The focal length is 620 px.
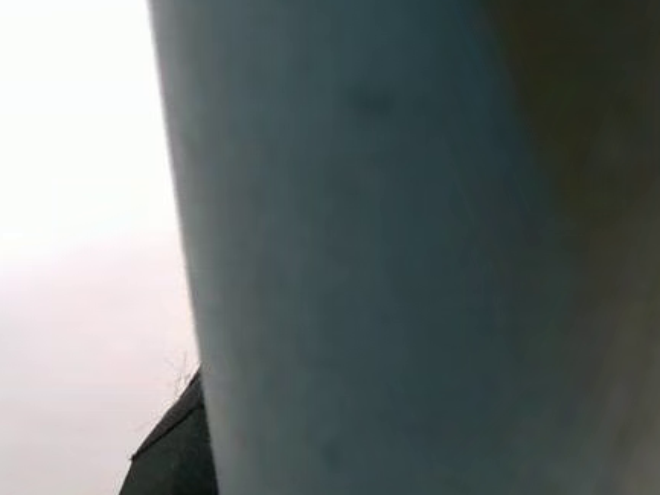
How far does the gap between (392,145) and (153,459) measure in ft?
0.165

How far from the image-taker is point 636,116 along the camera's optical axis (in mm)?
44

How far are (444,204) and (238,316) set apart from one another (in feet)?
0.077

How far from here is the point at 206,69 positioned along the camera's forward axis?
5.3 centimetres

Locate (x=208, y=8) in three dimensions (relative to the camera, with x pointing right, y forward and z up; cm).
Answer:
(-1.0, 5.1, 2.0)

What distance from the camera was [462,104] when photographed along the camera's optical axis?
44 mm

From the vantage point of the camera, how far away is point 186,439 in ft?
0.239

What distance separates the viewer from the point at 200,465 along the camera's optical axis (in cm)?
6.9

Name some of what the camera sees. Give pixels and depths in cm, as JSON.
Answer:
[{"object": "tube", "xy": [467, 253], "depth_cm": 4.6}]

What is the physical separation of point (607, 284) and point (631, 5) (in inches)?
0.81

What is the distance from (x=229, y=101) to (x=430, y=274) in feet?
0.074

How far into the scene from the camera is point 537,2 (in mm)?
42

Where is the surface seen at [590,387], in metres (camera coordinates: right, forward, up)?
(0.022, 0.051, -0.012)

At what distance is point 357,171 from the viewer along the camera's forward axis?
4.7 centimetres

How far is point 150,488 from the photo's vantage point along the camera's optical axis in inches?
2.72
